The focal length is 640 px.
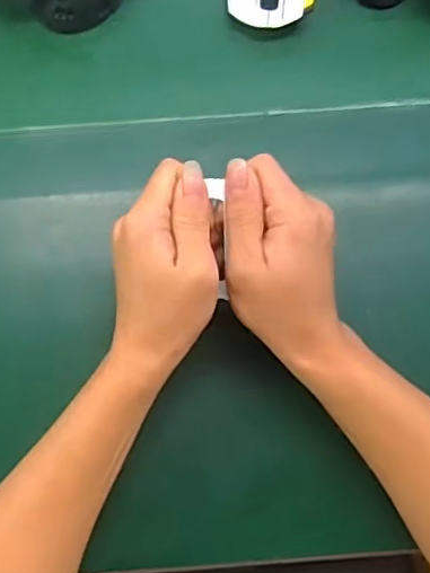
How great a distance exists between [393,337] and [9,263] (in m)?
0.266

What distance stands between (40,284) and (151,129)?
0.140 m

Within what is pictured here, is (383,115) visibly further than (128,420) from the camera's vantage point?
Yes

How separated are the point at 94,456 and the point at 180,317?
0.302ft

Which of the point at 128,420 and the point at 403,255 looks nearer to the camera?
the point at 128,420

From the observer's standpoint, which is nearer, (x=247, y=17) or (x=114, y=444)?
(x=114, y=444)

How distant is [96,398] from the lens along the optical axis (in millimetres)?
361

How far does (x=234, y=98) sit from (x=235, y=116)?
1.7 centimetres

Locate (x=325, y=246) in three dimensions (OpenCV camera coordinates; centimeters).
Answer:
(6.1, -2.3, 37.4)

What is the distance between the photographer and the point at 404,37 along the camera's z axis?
49.4 centimetres

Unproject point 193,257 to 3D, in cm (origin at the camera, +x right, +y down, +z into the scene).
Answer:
(-1.3, -1.6, 35.6)

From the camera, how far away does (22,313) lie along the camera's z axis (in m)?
0.421

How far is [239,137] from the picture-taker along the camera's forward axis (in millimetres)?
470

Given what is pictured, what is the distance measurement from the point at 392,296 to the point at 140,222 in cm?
19.2

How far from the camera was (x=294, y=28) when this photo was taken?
0.480 metres

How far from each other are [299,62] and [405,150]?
100 millimetres

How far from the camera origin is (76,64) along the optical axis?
47.0 cm

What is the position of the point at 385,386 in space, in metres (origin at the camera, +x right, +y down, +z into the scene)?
(0.095, 0.056, 0.379)

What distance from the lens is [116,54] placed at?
472mm

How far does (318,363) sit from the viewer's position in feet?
1.245

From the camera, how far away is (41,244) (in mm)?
431
